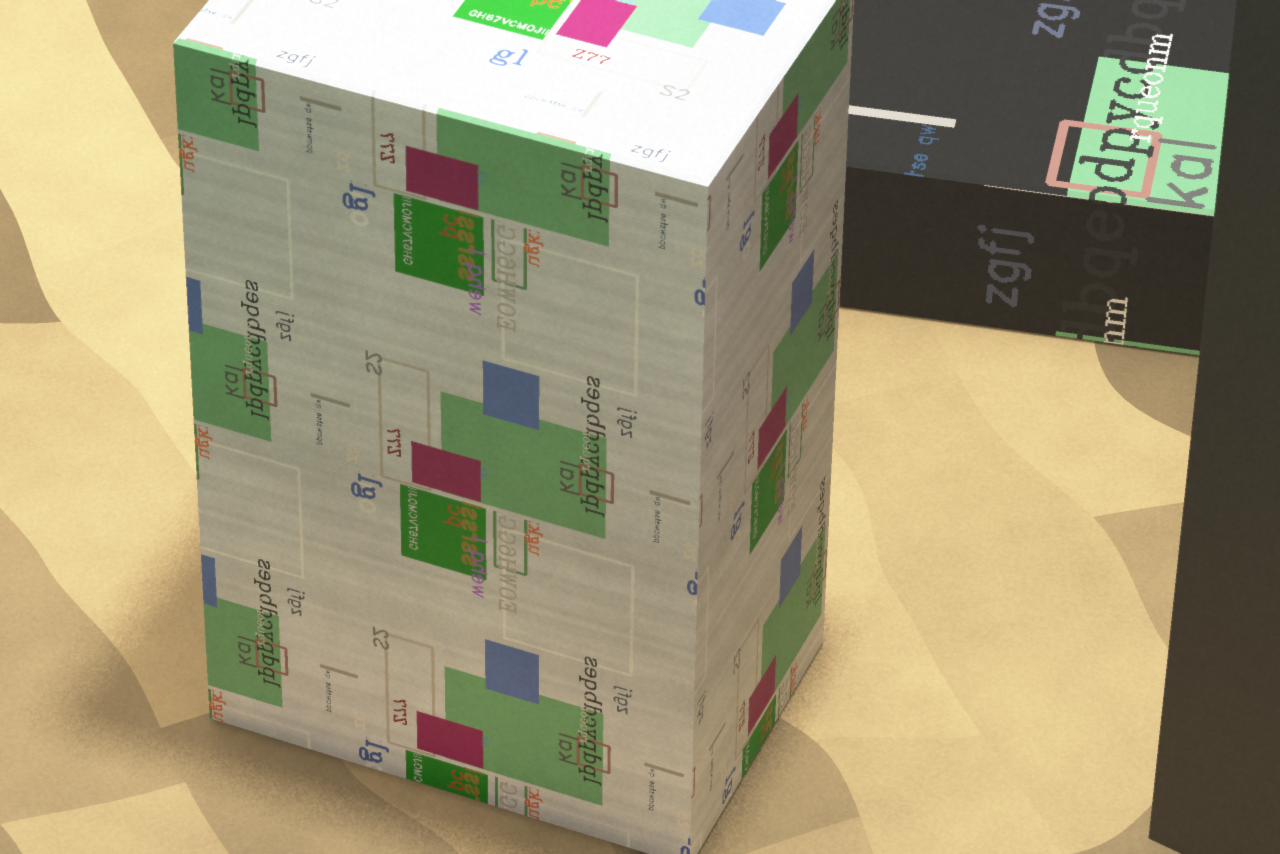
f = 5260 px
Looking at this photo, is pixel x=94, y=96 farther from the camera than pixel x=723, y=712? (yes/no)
Yes
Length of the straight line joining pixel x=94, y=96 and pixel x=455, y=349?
Around 25.0 centimetres
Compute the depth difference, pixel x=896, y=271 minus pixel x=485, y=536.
Around 14.4 centimetres
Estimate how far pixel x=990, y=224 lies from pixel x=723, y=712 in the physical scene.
Around 15.1 centimetres
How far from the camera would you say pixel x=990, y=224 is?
Around 103.6 centimetres
